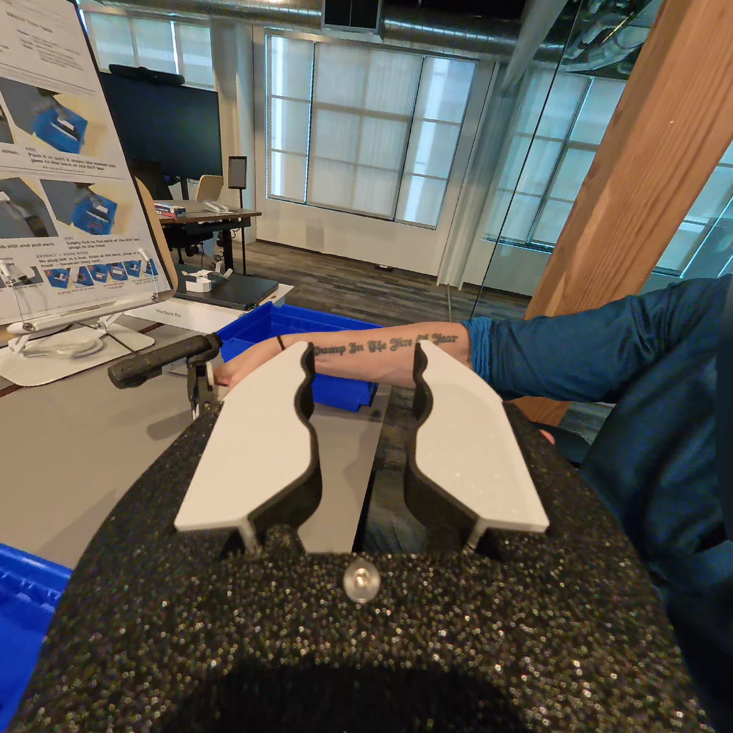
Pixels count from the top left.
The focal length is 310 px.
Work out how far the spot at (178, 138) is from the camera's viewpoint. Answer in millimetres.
3783
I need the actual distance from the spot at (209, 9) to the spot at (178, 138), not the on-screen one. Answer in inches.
60.0
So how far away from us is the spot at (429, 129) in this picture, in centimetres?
436.6
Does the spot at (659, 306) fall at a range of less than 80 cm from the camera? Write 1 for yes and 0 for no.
1
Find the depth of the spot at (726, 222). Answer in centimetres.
356.3
